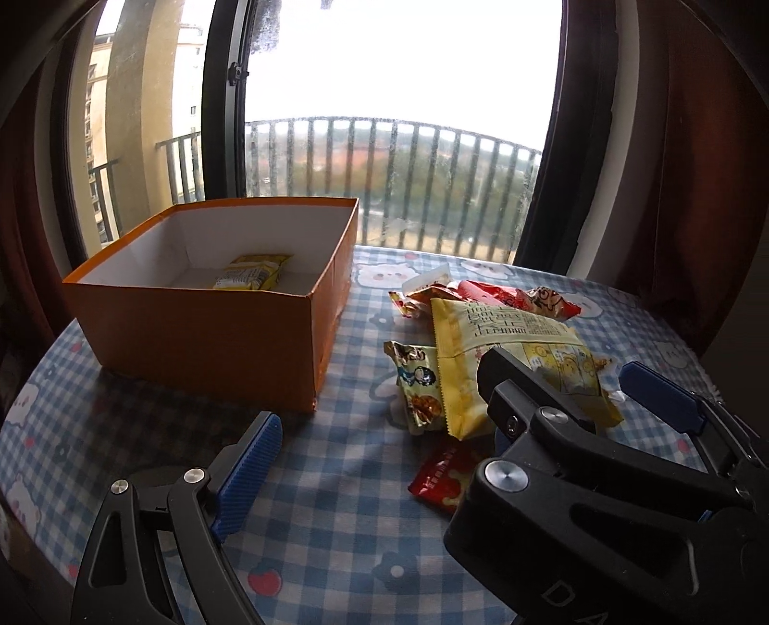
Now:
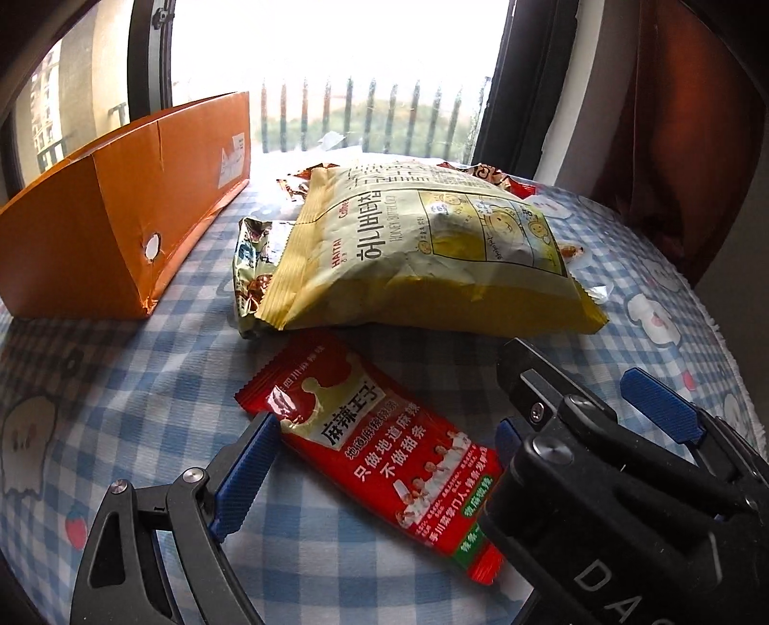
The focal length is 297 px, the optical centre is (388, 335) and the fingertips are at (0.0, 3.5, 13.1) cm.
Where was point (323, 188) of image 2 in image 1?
[447, 322]
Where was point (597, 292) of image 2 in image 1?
[618, 396]
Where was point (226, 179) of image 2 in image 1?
[343, 283]
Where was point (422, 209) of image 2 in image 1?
[528, 362]
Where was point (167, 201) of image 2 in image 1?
[329, 320]
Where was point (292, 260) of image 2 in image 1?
[450, 390]
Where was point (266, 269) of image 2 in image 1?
[425, 391]
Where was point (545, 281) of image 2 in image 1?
[589, 402]
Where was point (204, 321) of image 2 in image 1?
[368, 421]
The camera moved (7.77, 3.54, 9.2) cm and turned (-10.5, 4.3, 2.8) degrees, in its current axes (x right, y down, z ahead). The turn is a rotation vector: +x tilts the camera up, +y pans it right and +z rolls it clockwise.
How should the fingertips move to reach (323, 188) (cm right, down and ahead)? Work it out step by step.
Match in image 1: (447, 322)
Lens distortion: too large to triangulate
Depth ≈ 17.9 cm
Right of the camera ≈ -4.4 cm
Down from the camera ≈ -9.9 cm
Offset = (right, down, depth) - fingertips = (-4.4, -9.9, 17.9) - (0.0, 3.5, 13.1) = (-4.4, -13.4, 4.8) cm
Between the fingers? no
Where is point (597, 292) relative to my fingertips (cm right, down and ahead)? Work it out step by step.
Match in image 1: (618, 396)
Lens distortion: too large to triangulate
Depth ≈ 16.5 cm
Right of the camera ≈ 14.3 cm
Down from the camera ≈ -2.9 cm
Offset = (right, down, depth) - fingertips = (14.3, -2.9, 16.5) - (0.0, 3.5, 13.1) = (14.3, -6.4, 3.4) cm
Between the fingers? no
